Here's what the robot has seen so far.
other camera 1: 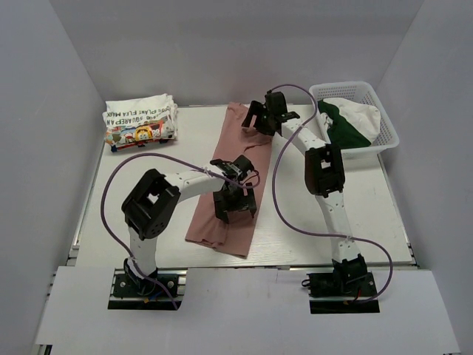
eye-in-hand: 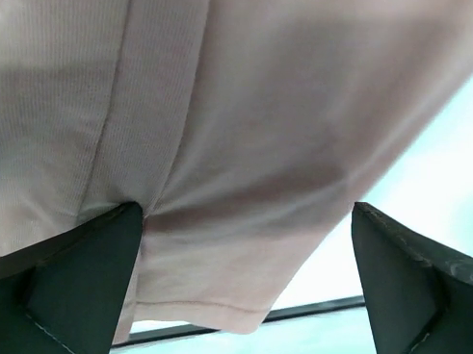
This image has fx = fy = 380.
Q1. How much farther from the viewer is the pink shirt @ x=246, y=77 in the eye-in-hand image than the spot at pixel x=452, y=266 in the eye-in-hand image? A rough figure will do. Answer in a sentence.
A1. The pink shirt @ x=246, y=77 in the eye-in-hand image sits deeper in the scene than the spot at pixel x=452, y=266 in the eye-in-hand image, by 1 in.

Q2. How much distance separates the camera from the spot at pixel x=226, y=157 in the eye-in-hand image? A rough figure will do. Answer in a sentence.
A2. The depth of the spot at pixel x=226, y=157 in the eye-in-hand image is 5 in.

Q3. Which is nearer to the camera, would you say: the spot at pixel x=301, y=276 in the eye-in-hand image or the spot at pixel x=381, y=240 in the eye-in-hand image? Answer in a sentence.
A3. The spot at pixel x=301, y=276 in the eye-in-hand image and the spot at pixel x=381, y=240 in the eye-in-hand image differ in depth, and the closer of them is the spot at pixel x=381, y=240 in the eye-in-hand image.

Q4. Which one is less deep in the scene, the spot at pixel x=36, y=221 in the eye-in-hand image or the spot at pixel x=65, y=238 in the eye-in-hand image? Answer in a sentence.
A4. Of the spot at pixel x=36, y=221 in the eye-in-hand image and the spot at pixel x=65, y=238 in the eye-in-hand image, nearest the camera position is the spot at pixel x=65, y=238 in the eye-in-hand image.

